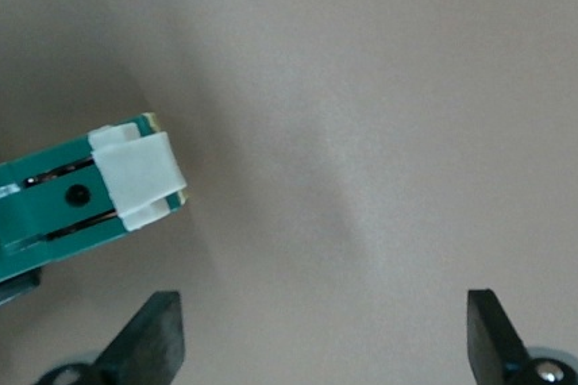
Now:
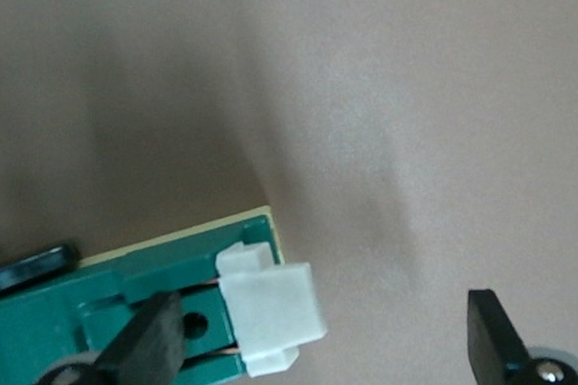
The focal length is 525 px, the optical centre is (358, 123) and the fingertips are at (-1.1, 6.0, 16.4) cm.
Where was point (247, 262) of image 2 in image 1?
[114, 136]
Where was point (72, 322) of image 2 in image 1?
out of view
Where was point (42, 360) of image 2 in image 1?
out of view
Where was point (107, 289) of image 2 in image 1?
[3, 178]
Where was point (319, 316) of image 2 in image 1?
[177, 172]
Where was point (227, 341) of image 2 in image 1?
[108, 207]
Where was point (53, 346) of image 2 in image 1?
out of view
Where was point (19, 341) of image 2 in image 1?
out of view
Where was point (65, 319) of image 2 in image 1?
out of view
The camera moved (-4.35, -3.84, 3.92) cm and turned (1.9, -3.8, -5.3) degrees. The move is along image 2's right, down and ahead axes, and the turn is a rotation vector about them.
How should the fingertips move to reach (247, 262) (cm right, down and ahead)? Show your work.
Same point in image 1: (114, 136)
Lens distortion: small
Without the rotation = (114, 136) rotated by (-1.9, 3.8, 5.3) degrees = (154, 132)
Parallax in y = 132 - 262 = -130 px
Pixels from centre = 132 - 123 = 9 px
Depth = (focal length * move down - pixels from centre * move ahead) / parallax = (525 * (-3.84) - 9 * 3.92) / (-130) = (-2016 - 35.28) / (-130) = -2051.28 / (-130) = 15.8 cm
Right of the camera = (x - centre x) * depth / focal length = (247 - 358) * 15.8 / 525 = -3.3 cm
Down from the camera = (y - centre y) * depth / focal length = (262 - 123) * 15.8 / 525 = 4.2 cm
From the fingertips = (right, down, depth) - fingertips = (-3.3, 4.2, 15.8) - (-1.1, 6.0, 16.4) = (-2.2, -1.8, -0.6) cm
Between the fingers? no
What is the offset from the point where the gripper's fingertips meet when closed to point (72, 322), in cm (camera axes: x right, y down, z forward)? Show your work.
Same point in image 1: out of view, so can't triangulate
Depth by eye ≈ 17.0 cm
Right of the camera = (x - centre x) * depth / focal length = (72 - 358) * 17.0 / 525 = -9.3 cm
Down from the camera = (y - centre y) * depth / focal length = (322 - 123) * 17.0 / 525 = 6.4 cm
From the fingertips = (right, down, depth) - fingertips = (-9.3, 6.4, 17.0) - (-1.1, 6.0, 16.4) = (-8.2, 0.4, 0.6) cm
Between the fingers? no
